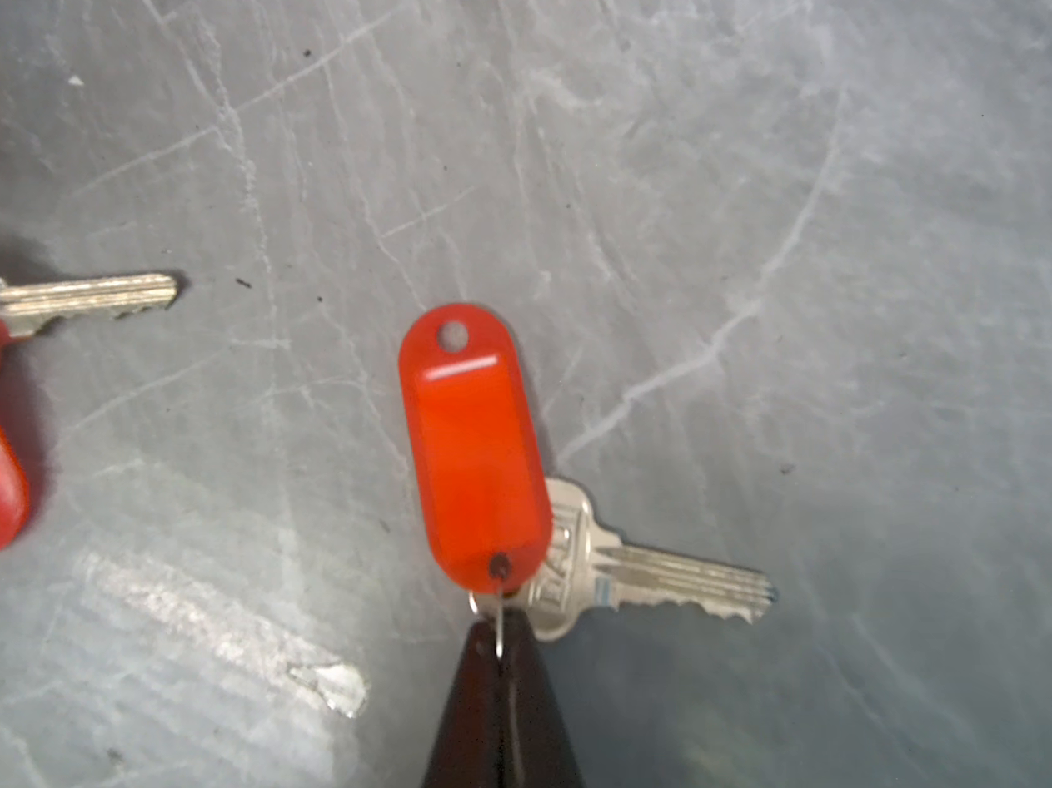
Hey, the place where the separate orange-tagged key @ (477, 454) is: how would the silver key @ (27, 305) have to move to get there, in the camera's left/right, up/down and forward/back? No need to be exact.

Right 0.08 m, then down 0.02 m, then back 0.01 m

Quick one: the separate orange-tagged key @ (477, 454) wider than 0.04 m? Answer yes or no.

No

